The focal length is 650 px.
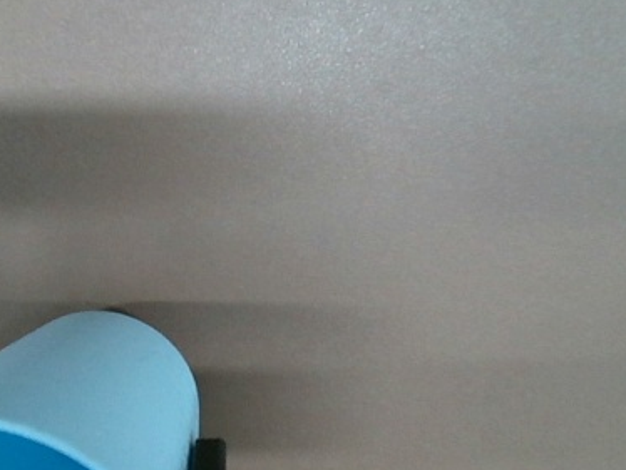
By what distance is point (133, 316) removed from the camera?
19.0cm

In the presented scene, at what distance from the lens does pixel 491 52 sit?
0.19 m

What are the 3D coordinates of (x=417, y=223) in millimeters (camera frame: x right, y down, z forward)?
(30, -3, 196)

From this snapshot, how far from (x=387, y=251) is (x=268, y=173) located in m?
0.04

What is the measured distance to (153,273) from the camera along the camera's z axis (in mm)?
187

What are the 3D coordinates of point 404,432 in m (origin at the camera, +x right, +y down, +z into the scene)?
(0.029, 0.063, 0.212)

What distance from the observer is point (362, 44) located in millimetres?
181

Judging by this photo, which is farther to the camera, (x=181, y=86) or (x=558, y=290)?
(x=558, y=290)

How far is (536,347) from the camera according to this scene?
0.21 m

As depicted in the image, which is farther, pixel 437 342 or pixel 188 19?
pixel 437 342

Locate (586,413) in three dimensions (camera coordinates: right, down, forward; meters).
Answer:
(0.088, 0.058, 0.221)

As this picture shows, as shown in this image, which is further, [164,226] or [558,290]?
[558,290]

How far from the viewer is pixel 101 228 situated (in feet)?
0.60

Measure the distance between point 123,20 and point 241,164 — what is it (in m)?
0.05

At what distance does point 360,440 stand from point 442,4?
0.440ft

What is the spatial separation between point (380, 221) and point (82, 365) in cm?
9.5

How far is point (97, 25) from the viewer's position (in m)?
0.17

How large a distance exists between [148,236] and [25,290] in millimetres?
40

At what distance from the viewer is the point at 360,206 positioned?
0.19 meters

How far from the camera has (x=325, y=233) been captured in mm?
193
